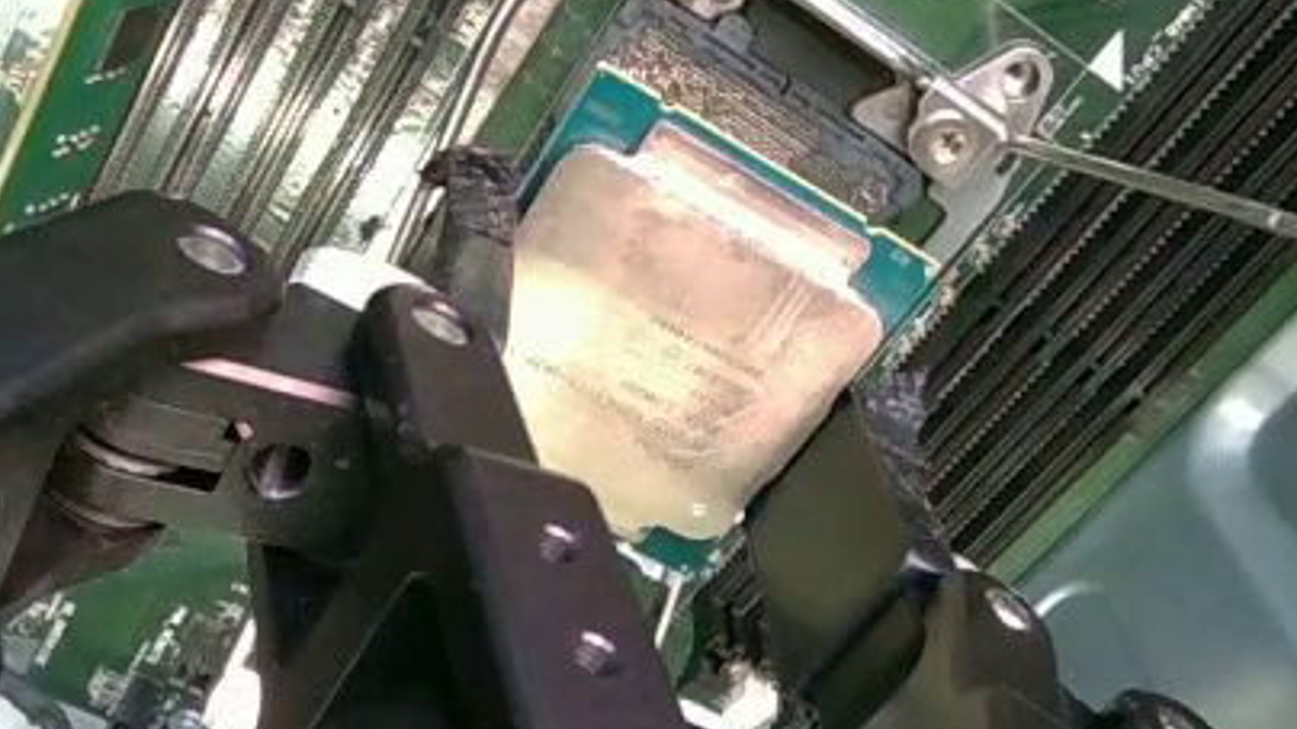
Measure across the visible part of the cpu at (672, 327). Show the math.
Real span ≈ 4.2 cm
Edge pixels: (519, 225), (818, 425)
Span in pixels = √((818 - 519)² + (425 - 225)²) = 360 px
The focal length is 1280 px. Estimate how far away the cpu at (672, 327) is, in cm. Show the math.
Depth = focal length × real span / span in pixels = 1280 × 4.2 / 360 = 14.9 cm
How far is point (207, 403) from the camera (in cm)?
9.9
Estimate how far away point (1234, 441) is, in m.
0.203
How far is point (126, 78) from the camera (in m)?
0.170
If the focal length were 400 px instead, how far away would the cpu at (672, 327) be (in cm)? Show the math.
Depth = focal length × real span / span in pixels = 400 × 4.2 / 360 = 4.7 cm
